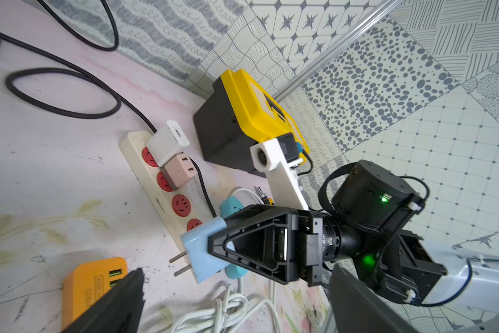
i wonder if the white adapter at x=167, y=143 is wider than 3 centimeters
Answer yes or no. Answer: yes
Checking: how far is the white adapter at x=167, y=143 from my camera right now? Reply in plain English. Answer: 30.6 centimeters or so.
